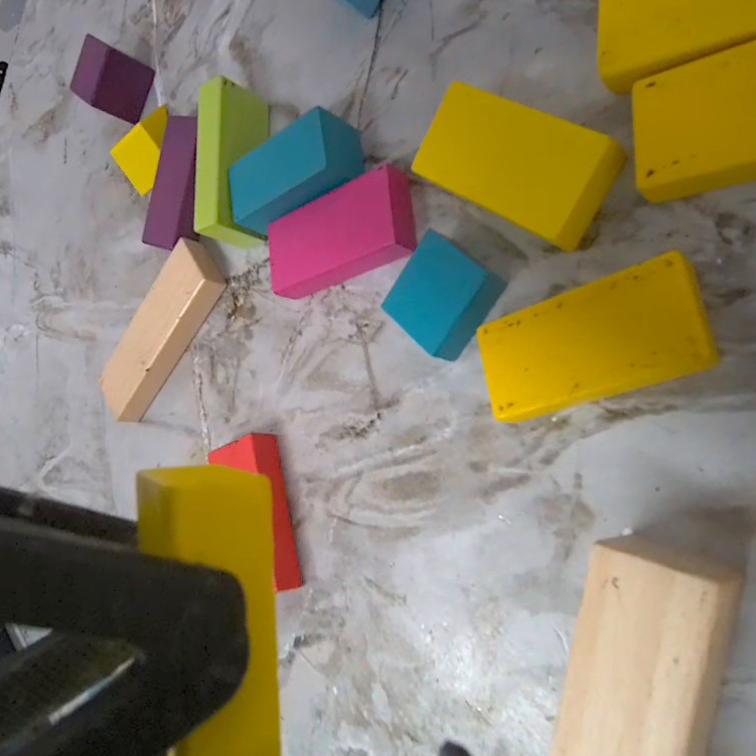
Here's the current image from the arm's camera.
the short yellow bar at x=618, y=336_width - 29mm
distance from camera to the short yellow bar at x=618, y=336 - 181mm
